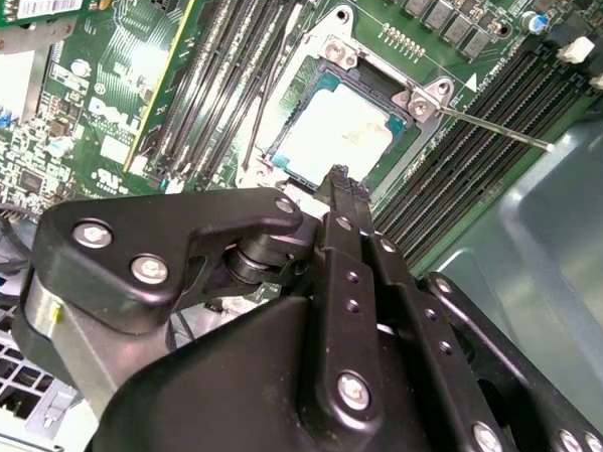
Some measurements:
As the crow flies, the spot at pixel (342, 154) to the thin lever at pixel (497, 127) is 7 cm.
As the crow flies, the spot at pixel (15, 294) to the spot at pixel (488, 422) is 30 cm.
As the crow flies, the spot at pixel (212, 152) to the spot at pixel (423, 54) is 11 cm.
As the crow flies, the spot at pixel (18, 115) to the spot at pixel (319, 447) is 21 cm.
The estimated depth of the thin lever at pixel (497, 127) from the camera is 14 cm.
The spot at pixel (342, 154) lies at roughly 19 cm from the camera.
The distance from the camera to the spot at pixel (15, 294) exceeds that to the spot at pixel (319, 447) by 21 cm.
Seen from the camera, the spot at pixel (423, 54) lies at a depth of 17 cm.
